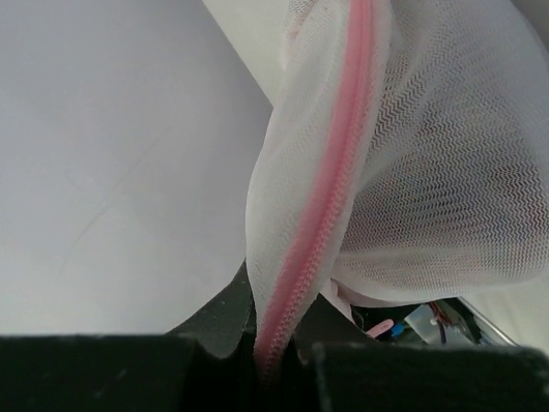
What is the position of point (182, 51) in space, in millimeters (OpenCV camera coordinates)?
(-129, -218, 568)

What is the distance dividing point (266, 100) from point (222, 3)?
24.4cm

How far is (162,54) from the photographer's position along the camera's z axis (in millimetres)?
561

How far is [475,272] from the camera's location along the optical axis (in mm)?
132

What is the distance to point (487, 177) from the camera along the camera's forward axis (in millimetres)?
116

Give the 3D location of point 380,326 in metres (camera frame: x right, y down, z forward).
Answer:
(0.123, 0.140, 0.469)

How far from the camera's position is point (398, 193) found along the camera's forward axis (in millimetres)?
124

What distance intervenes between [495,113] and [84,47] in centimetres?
54.8

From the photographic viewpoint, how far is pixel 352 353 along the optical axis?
0.033 metres

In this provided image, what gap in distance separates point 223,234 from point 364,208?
24.37 inches

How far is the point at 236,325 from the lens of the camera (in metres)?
0.078

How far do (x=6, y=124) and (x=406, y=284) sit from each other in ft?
1.888

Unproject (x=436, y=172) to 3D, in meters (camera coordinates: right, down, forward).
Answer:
(0.048, -0.010, 0.119)

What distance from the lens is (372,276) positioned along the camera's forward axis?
0.143m

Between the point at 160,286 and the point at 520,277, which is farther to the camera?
the point at 160,286

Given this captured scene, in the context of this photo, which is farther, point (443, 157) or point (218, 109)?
point (218, 109)

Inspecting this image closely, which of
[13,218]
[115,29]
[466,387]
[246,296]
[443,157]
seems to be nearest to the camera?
[466,387]

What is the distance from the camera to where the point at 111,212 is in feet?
2.101

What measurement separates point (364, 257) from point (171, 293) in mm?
663

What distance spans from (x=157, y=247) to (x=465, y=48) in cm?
65.0

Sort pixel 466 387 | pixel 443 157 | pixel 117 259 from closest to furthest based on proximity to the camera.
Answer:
pixel 466 387
pixel 443 157
pixel 117 259

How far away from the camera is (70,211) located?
617 mm

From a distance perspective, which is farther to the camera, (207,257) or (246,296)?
(207,257)
